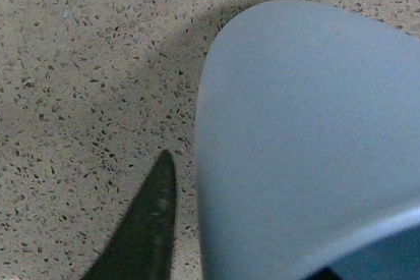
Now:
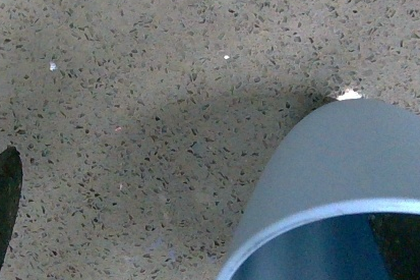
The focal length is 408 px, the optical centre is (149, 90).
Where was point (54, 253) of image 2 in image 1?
[64, 217]
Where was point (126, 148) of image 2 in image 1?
[145, 104]
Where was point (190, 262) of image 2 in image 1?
hidden
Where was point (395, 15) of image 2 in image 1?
out of view
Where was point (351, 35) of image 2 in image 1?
out of view
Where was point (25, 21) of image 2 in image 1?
out of view
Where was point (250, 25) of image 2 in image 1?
out of view
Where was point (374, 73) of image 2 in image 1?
out of view
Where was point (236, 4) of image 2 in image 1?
out of view
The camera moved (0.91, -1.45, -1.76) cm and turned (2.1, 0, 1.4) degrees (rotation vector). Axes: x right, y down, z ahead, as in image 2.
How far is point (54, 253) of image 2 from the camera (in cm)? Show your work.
Match in image 1: (64, 217)
Lens distortion: small
Corrected for the turn = (64, 217) rotated by (-2.1, 0, -1.4) degrees = (66, 236)
Shift in y = 236 − 253 = -17 px
Pixels from centre = 236 − 90 = 146 px
Depth = (focal length × move down − pixels from centre × move ahead) ÷ shift = (408 × (-1.45) − 146 × (-1.76)) ÷ (-17) = (-591.6 − (-256.96)) ÷ (-17) = -334.64 ÷ (-17) = 19.7 cm
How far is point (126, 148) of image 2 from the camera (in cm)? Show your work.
Match in image 1: (145, 104)
Lens distortion: small
Corrected for the turn = (145, 104) rotated by (-2.1, 0, -1.4) degrees = (146, 119)
Shift in y = 119 − 148 = -29 px
Pixels from centre = 119 − 90 = 29 px
Depth = (focal length × move down − pixels from centre × move ahead) ÷ shift = (408 × (-1.45) − 29 × (-1.76)) ÷ (-29) = (-591.6 − (-51.04)) ÷ (-29) = -540.56 ÷ (-29) = 18.6 cm
